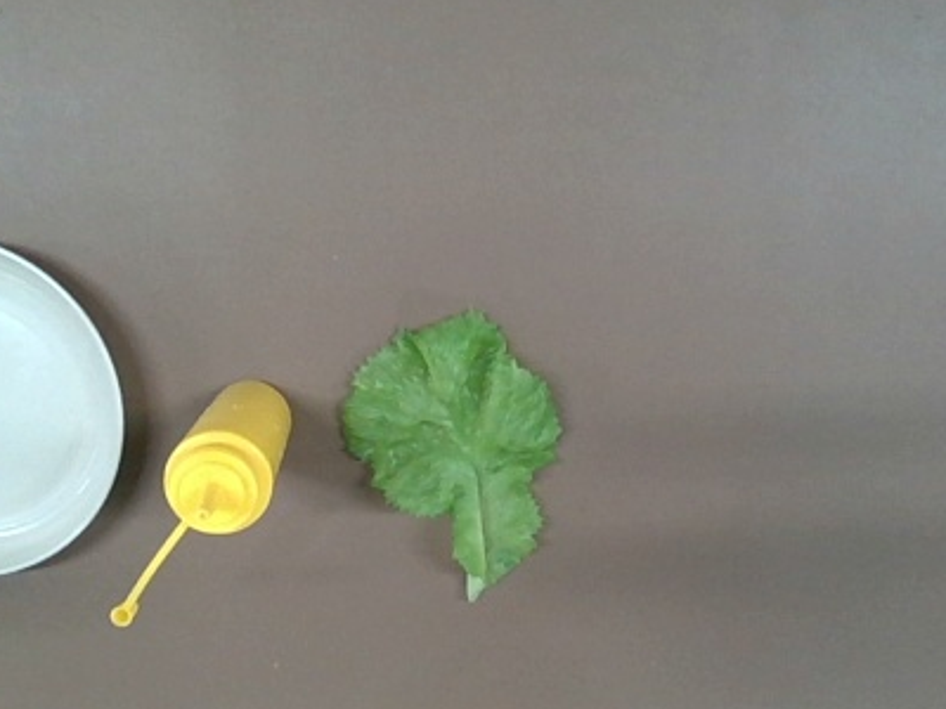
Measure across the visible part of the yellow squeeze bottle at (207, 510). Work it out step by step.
Physical span ~ 3.8 cm
Opposite edges: (167, 495), (249, 526)
Span in pixels = sqrt((249 - 167)**2 + (526 - 495)**2) = 88 px
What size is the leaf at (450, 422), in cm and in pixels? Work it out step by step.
Physical span ~ 13.6 cm
Opposite edges: (386, 346), (538, 528)
Span in pixels = sqrt((538 - 386)**2 + (528 - 346)**2) = 237 px
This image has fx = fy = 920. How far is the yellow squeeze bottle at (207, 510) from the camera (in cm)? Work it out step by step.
Distance from the camera = focal length * physical span / span in pixels = 920 * 3.8 / 88 = 39.7 cm
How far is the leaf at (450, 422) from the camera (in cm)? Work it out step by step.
Distance from the camera = focal length * physical span / span in pixels = 920 * 13.6 / 237 = 52.8 cm
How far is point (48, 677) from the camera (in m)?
0.576
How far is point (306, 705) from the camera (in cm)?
58.1
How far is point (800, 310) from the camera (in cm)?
52.7
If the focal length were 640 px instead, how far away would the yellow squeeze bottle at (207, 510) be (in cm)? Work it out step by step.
Distance from the camera = focal length * physical span / span in pixels = 640 * 3.8 / 88 = 27.6 cm
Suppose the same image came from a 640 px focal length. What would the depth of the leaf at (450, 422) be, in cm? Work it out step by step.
Distance from the camera = focal length * physical span / span in pixels = 640 * 13.6 / 237 = 36.7 cm
